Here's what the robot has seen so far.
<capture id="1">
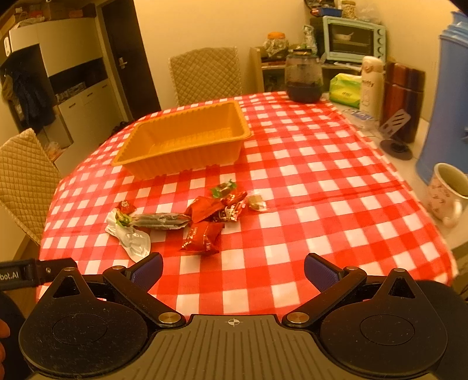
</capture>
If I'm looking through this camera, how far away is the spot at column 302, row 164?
39.1 centimeters
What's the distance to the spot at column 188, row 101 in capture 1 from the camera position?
127.3 centimeters
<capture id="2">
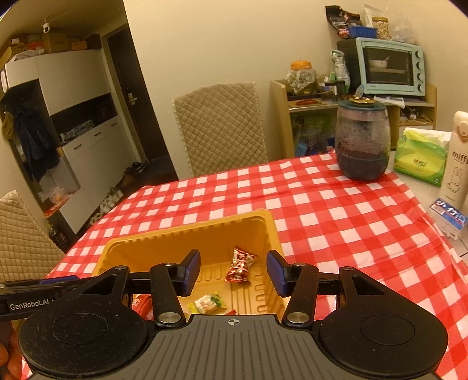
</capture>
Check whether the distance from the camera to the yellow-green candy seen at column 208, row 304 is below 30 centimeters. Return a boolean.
true
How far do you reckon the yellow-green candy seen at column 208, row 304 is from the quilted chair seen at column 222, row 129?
96.0 centimeters
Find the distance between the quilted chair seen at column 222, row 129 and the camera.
107.3 centimeters
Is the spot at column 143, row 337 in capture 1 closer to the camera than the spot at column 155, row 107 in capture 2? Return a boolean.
true
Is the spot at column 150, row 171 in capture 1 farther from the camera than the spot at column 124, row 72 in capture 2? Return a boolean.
false
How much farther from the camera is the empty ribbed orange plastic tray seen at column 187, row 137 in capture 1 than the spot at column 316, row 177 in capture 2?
8.1 centimeters
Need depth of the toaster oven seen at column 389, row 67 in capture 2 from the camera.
74.5 centimeters
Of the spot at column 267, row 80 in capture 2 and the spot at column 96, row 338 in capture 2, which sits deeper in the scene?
the spot at column 267, row 80 in capture 2
